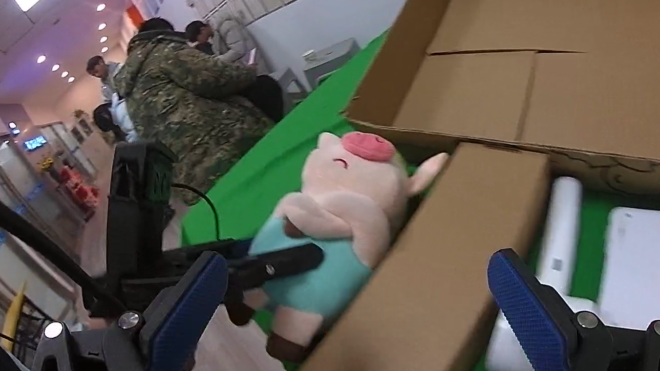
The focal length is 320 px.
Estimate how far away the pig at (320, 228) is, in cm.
24.6
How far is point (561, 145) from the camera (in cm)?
24.5
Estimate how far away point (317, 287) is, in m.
0.219
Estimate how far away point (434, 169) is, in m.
0.285
